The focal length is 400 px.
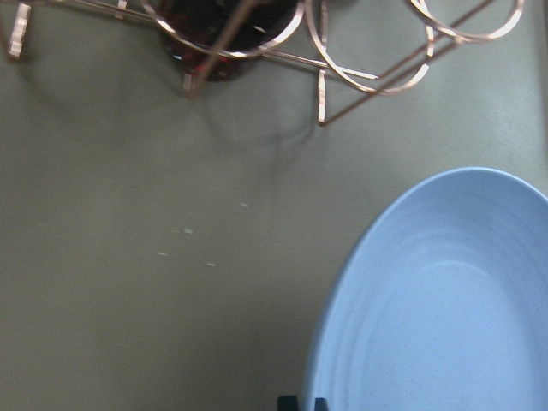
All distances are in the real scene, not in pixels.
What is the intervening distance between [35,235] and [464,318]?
8.71 inches

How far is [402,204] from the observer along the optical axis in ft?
0.58

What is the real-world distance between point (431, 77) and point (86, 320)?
302 mm

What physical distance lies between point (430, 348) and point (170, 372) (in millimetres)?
134

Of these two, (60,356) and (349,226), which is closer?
(60,356)

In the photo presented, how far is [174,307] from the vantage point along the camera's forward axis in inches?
8.60

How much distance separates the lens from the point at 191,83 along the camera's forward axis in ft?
0.79

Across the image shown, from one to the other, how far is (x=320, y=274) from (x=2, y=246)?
0.17 m

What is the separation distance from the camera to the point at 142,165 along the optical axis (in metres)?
0.22

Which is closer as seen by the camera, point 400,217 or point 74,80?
point 400,217

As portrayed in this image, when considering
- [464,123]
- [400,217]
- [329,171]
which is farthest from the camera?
[464,123]

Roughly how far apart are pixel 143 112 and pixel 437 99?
0.23 m

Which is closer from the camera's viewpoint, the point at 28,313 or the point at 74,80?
the point at 28,313

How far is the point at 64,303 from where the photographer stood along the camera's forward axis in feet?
0.65

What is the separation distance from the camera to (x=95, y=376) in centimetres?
19.8

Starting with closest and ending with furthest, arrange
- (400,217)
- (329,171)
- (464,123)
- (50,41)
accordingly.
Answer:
(400,217) → (50,41) → (329,171) → (464,123)

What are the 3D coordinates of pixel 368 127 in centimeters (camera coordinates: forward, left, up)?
(29.0, -6.8, 5.9)

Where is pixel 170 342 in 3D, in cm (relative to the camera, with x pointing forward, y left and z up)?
(21.5, 5.6, -7.2)

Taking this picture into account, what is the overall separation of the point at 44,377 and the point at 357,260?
15.8 centimetres

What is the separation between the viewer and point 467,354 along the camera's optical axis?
20.4cm

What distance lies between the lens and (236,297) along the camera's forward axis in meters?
0.23

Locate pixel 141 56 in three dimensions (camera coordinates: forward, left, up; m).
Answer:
(0.230, 0.077, 0.088)

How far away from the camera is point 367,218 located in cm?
27.8
